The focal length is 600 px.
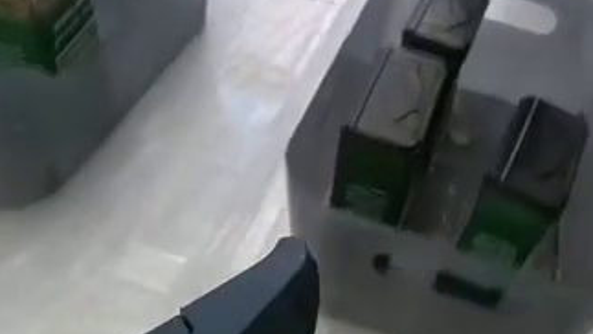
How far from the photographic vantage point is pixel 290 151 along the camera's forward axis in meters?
0.212

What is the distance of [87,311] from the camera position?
267 millimetres

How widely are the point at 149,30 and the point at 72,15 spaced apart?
35 millimetres

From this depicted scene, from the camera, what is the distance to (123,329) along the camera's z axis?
262 millimetres

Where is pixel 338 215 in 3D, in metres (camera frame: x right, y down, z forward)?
(0.015, 0.017, 0.207)

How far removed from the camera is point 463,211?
305 mm

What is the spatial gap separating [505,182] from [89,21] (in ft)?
0.770

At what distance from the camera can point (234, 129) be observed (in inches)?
13.42

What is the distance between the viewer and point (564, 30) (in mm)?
317

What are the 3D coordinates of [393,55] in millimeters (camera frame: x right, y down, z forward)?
(41, -47, 247)

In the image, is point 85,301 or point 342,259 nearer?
point 342,259

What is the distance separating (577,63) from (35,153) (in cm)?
28.1

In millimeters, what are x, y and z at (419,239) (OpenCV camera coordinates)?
(43, 25, 202)

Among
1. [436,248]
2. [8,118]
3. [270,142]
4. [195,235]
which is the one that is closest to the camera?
[436,248]

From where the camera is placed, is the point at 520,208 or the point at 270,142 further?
the point at 270,142

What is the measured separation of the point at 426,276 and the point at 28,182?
179 mm

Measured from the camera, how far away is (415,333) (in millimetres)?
253

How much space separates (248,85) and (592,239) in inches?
8.35

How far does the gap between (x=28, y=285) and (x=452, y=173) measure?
20.8 centimetres

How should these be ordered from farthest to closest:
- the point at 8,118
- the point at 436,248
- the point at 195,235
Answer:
the point at 195,235, the point at 8,118, the point at 436,248

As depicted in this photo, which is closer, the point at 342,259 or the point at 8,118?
the point at 342,259

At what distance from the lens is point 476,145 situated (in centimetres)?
33.8

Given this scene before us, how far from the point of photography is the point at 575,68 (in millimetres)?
328
